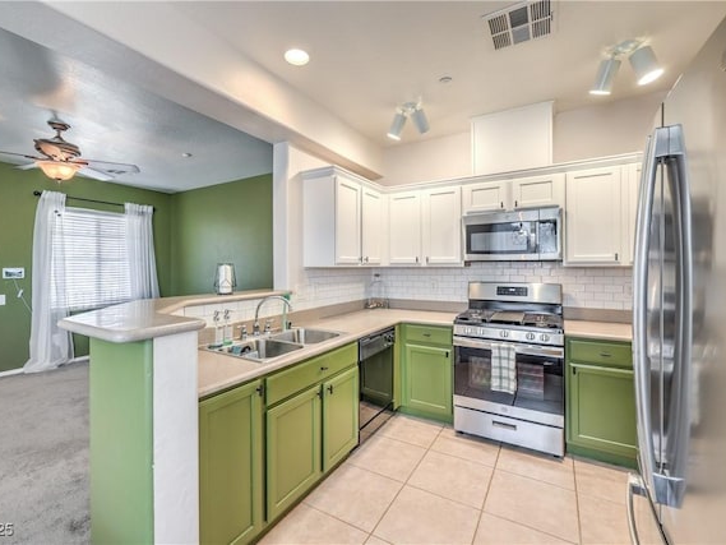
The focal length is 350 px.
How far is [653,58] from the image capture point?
7.59ft

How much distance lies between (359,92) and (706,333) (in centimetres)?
284

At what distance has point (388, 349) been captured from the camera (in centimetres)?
317

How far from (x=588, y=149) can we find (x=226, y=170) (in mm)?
4413

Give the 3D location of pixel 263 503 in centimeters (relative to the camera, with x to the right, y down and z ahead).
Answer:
(-52, 119, 180)

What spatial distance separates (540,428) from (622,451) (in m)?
0.51

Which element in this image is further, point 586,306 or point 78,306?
point 78,306

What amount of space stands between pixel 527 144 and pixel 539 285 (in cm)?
128

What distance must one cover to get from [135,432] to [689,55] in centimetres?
387

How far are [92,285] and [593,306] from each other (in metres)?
6.43

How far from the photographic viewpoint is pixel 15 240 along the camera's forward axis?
14.8ft

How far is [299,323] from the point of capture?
310cm

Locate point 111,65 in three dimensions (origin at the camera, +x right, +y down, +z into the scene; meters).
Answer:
(-1.34, -1.10, 1.83)

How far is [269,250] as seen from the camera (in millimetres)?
5291

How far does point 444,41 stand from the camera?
7.59 feet

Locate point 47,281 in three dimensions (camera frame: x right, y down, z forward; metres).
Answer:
(-4.29, 0.12, 4.62)

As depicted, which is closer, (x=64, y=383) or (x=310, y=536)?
(x=310, y=536)

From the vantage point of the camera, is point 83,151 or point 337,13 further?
point 83,151

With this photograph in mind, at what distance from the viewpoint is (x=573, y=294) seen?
324 centimetres

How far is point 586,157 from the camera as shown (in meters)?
3.28

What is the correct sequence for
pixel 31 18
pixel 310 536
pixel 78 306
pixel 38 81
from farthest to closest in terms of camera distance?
pixel 78 306
pixel 38 81
pixel 310 536
pixel 31 18

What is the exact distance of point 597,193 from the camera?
9.45 ft

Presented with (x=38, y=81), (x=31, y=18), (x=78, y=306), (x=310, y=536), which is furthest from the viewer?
(x=78, y=306)
